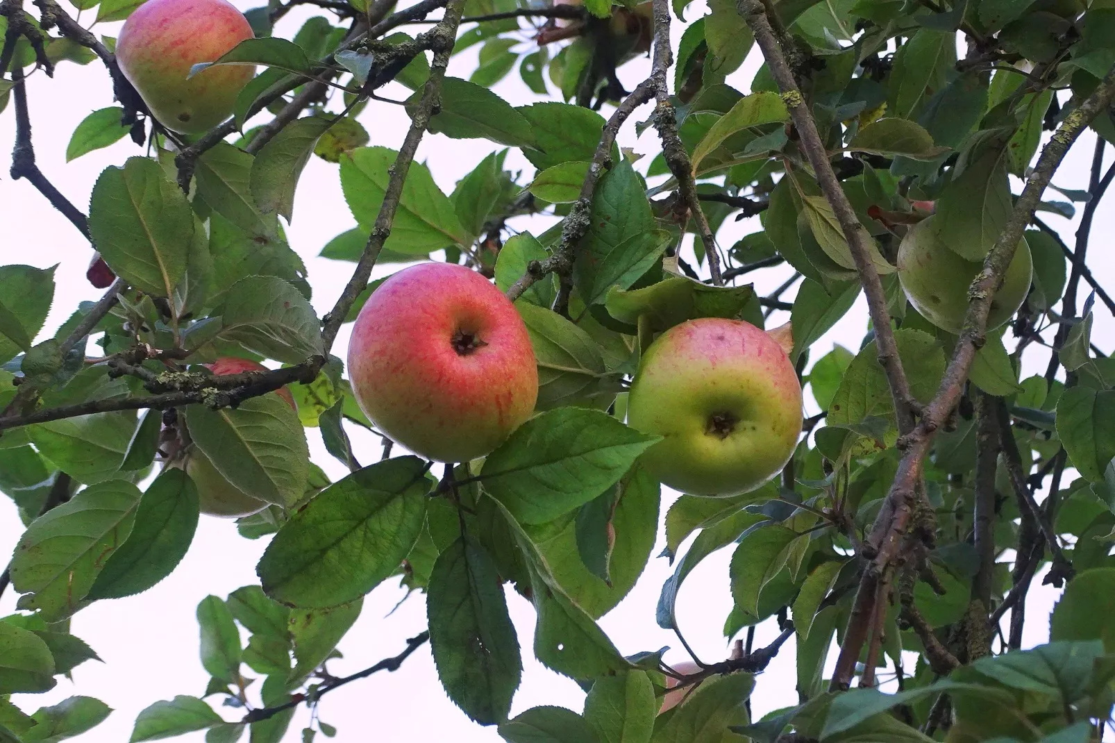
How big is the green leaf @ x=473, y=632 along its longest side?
2.6 in
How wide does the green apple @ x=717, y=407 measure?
2.6 in
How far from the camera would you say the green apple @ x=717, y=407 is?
21.6 in
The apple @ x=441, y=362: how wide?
2.8 in
